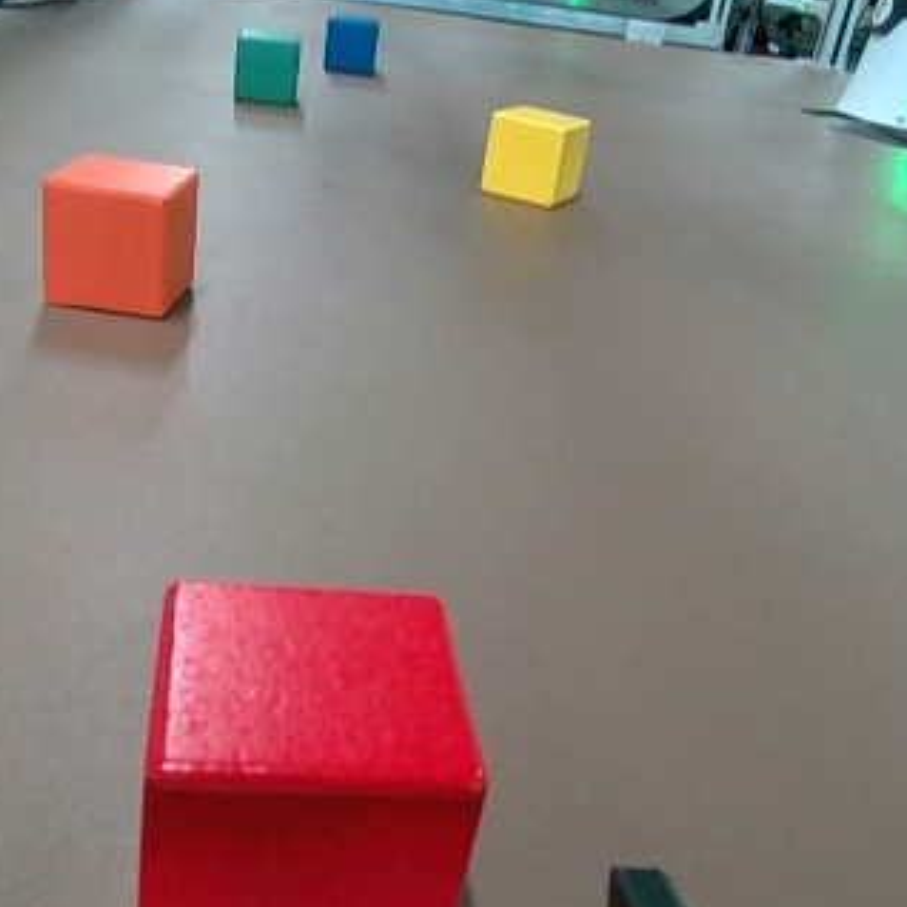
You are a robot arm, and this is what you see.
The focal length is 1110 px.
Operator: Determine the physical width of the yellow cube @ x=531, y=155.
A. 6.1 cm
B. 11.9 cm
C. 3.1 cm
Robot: A
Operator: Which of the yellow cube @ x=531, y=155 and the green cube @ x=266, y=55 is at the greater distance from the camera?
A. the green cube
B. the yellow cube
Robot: A
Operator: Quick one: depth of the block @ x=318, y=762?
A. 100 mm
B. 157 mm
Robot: B
